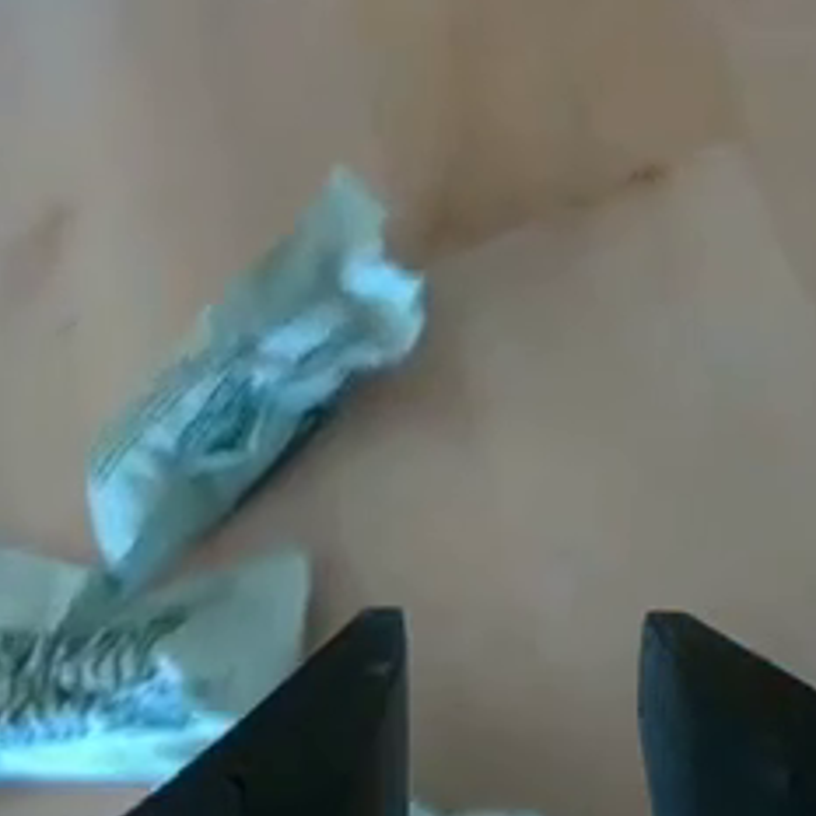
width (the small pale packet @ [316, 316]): 0.019 m
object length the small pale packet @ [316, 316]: 0.051 m
